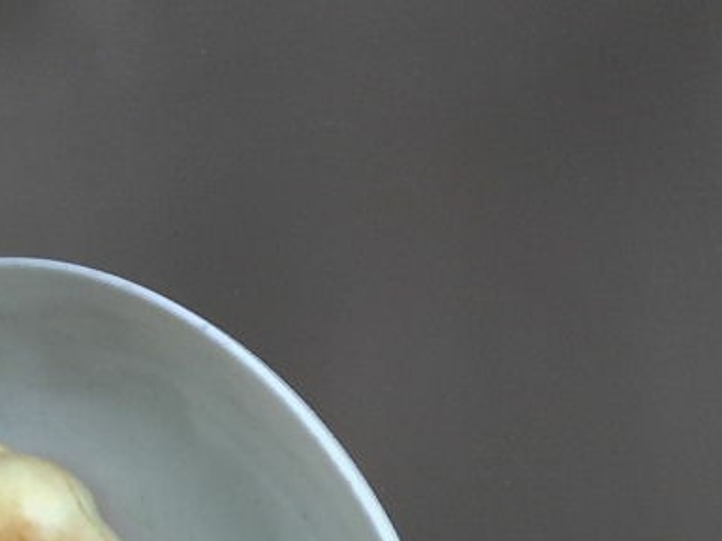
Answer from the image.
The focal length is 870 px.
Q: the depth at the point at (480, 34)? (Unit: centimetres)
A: 35.7 cm
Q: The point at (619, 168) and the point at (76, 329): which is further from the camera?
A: the point at (619, 168)
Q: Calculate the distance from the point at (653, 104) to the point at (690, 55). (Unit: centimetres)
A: 2.1 cm
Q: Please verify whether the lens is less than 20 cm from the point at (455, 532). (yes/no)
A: no
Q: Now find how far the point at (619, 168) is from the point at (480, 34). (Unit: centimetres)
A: 8.0 cm
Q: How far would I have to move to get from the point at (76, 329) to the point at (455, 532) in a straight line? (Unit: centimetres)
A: 21.5 cm
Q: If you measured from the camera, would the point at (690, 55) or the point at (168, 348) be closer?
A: the point at (168, 348)
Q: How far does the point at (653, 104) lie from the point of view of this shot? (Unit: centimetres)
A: 32.5 cm
